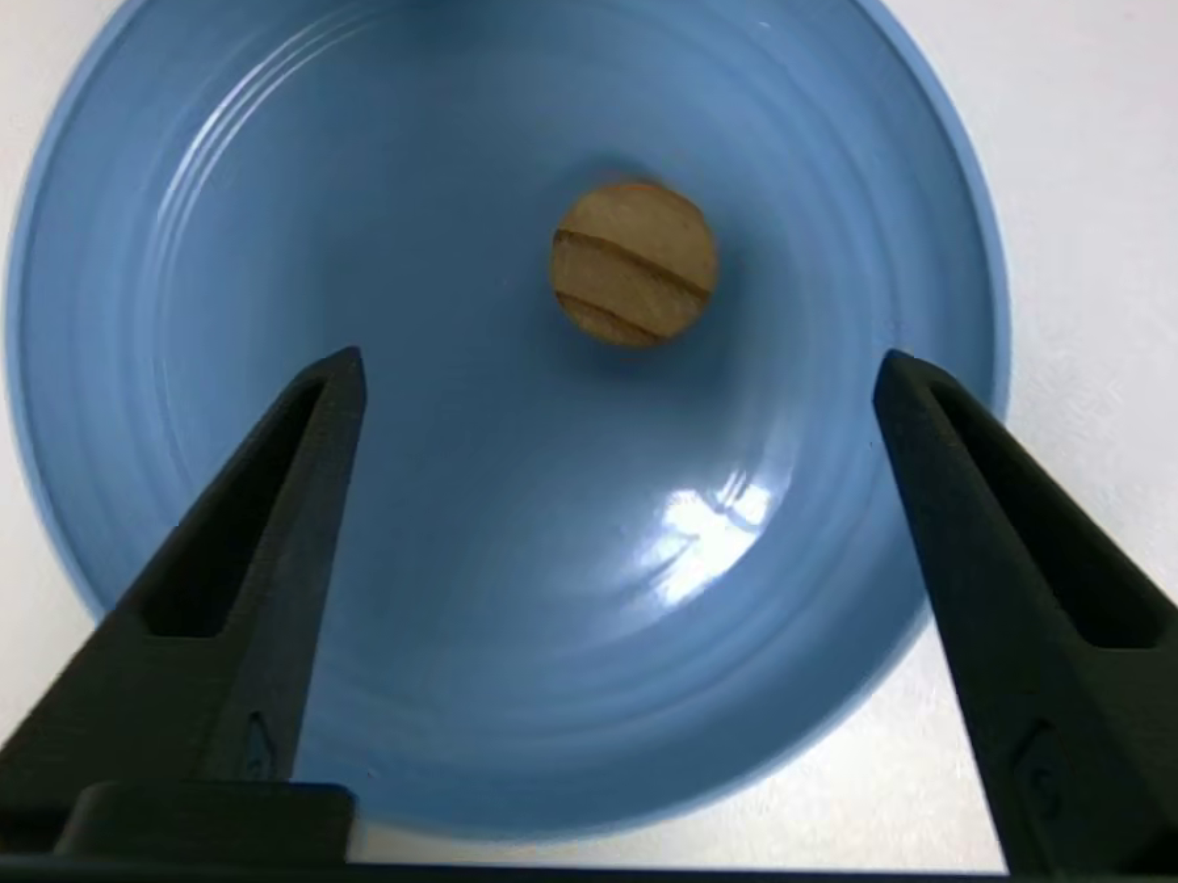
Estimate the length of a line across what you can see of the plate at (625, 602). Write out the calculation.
True span ≈ 19.6 cm
Opposite edges: (11, 387), (1003, 387)
Span in pixels = 1003 - 11 = 992 px
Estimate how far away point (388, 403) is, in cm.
19.2
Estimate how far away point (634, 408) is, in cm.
18.8
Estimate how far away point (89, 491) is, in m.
0.19
